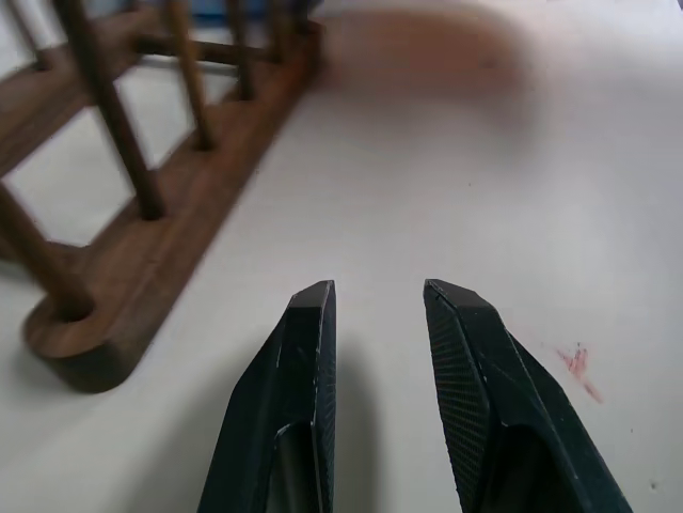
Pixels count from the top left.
When the spot at x=494, y=422 and the spot at x=354, y=390 are compared by camera distance, the farther is the spot at x=354, y=390.
When the spot at x=261, y=98 and the spot at x=181, y=47 are compared by camera distance, the farther is the spot at x=261, y=98.
From the viewpoint of this photo, the spot at x=54, y=353 is 103 mm away.
Measured in 3D, the distance from the spot at x=494, y=422 to the spot at x=358, y=451 is 57 mm.
The spot at x=353, y=440 appears at a camera distance of 110 mm.
Measured from the camera, the spot at x=358, y=451 is 108 mm away.
